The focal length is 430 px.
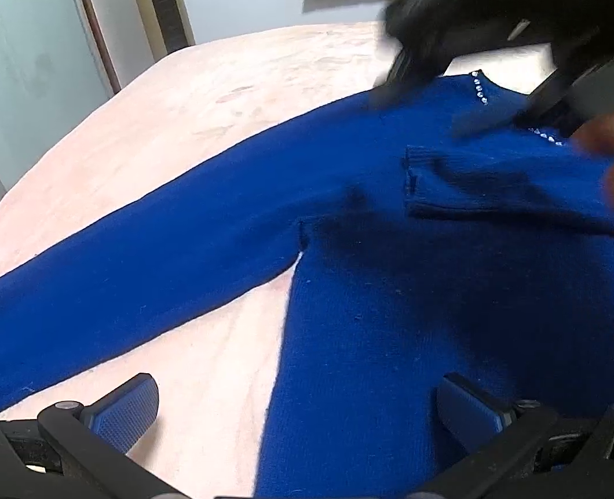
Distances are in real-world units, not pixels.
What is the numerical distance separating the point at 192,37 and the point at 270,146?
105.3cm

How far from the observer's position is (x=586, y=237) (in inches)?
7.72

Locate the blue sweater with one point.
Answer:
(391, 293)

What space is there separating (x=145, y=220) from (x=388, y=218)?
152 mm

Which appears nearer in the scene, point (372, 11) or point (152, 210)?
point (152, 210)

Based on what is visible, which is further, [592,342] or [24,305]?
[24,305]

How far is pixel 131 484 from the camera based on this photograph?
62 mm

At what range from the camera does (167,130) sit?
0.383 m

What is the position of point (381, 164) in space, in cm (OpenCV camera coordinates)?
(4.7, -5.4, 27.1)

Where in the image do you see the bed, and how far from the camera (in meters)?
[165,119], 0.407 meters

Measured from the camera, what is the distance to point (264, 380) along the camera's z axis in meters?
0.167

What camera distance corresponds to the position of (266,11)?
4.228ft

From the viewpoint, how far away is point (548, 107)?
0.169 metres

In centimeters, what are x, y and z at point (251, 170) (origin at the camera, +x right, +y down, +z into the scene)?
(-3.7, -5.3, 28.6)

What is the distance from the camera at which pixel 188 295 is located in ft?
0.687

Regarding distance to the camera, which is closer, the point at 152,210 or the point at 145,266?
the point at 145,266

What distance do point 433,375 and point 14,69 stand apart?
1.149 metres

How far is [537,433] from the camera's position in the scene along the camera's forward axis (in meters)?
0.077

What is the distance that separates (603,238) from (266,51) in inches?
19.17
